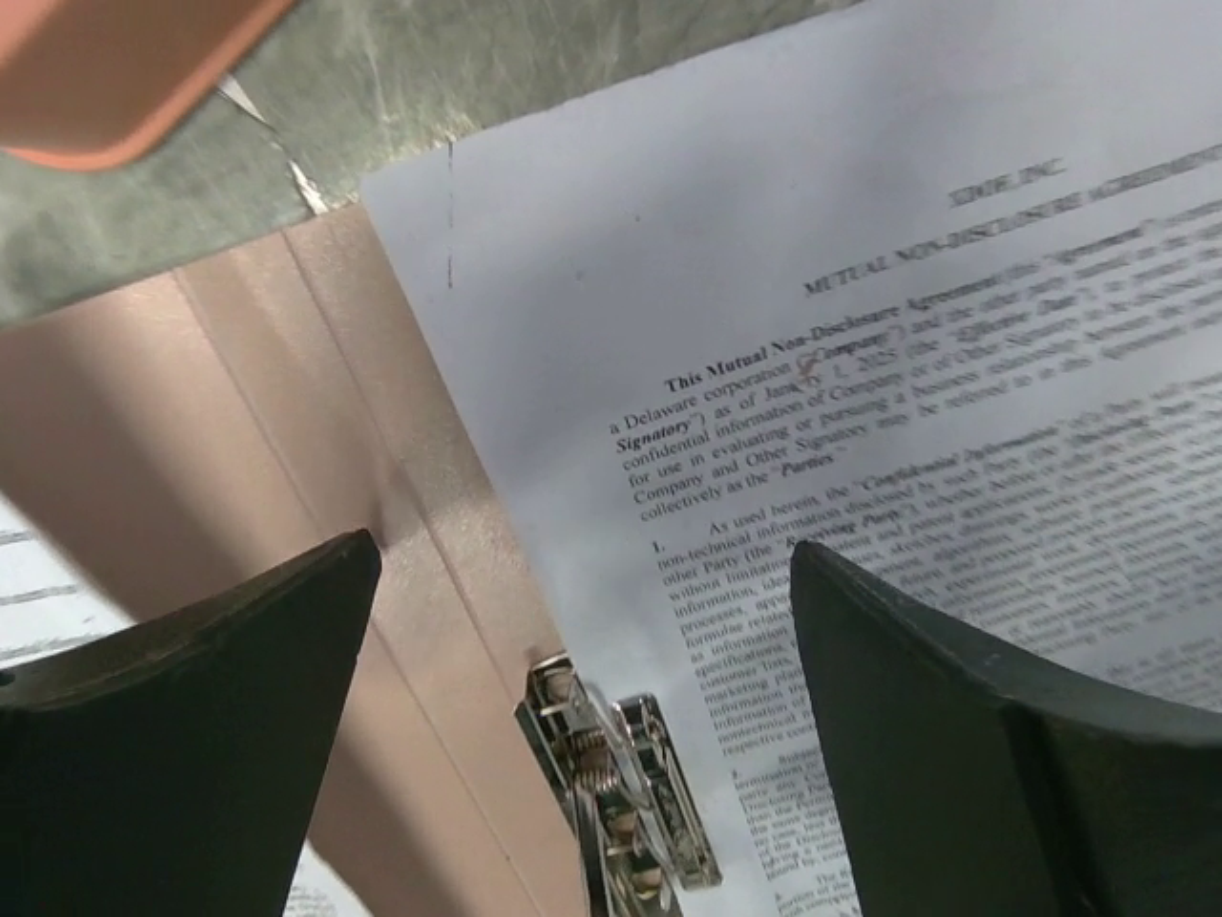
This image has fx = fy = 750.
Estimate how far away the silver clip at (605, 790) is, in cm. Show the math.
Actual span ≈ 3.0 cm
Edge pixels: (562, 807), (678, 763)
Span in pixels = √((678 - 562)² + (807 - 763)²) = 124 px
Depth = focal length · actual span / span in pixels = 750 · 3.0 / 124 = 18.1 cm
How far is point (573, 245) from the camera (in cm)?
13.1
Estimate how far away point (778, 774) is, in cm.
18.5
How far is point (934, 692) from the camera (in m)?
0.082
